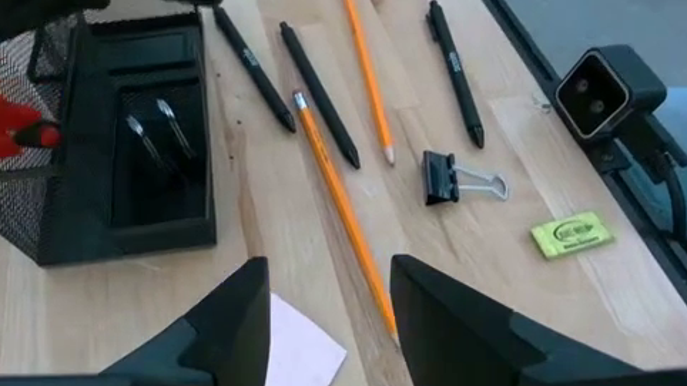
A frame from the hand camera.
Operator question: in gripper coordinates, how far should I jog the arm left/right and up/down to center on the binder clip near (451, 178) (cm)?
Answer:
Right: 9.1 centimetres / down: 3.5 centimetres
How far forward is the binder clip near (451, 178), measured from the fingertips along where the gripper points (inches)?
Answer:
Approx. 6.8 inches
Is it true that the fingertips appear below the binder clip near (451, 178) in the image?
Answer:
Yes
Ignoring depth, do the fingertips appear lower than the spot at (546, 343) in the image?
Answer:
No
